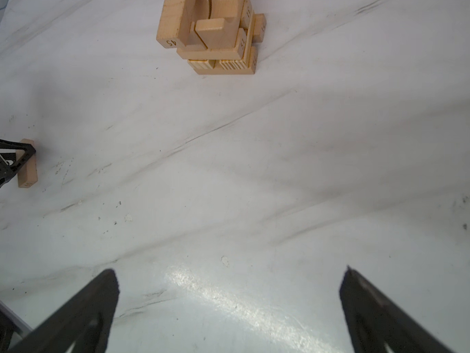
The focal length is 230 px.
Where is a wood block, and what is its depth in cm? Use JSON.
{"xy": [172, 33], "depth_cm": 20.3}
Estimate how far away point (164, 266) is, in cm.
26.2
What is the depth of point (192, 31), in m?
0.22
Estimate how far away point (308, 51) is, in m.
0.24
